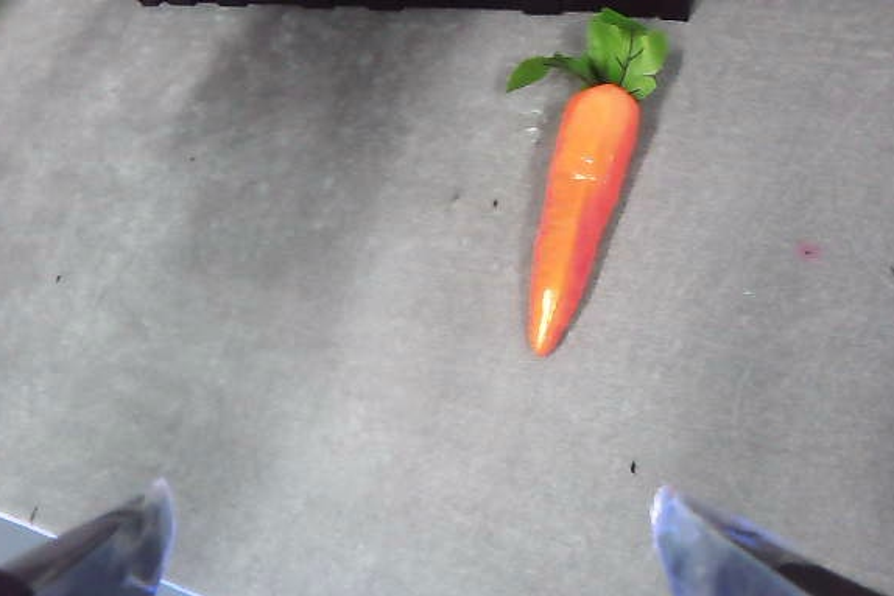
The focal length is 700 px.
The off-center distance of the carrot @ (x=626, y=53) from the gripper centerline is 4.2 in to the right.
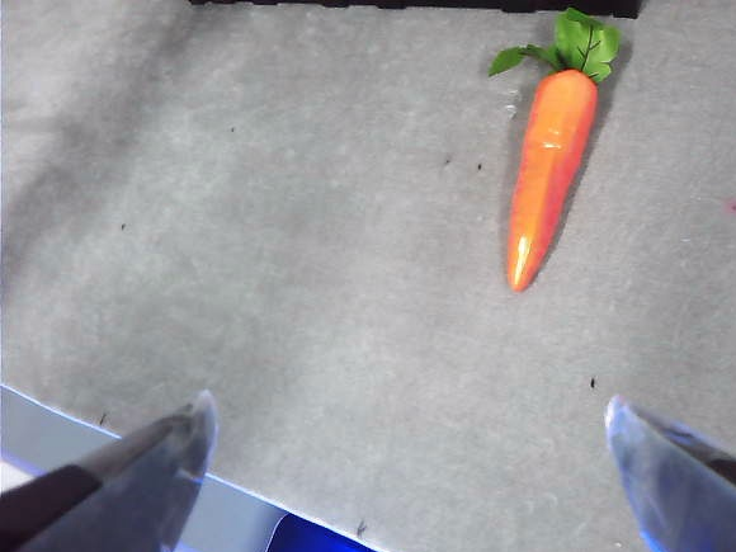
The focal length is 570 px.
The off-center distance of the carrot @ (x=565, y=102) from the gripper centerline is 3.5 in to the right.
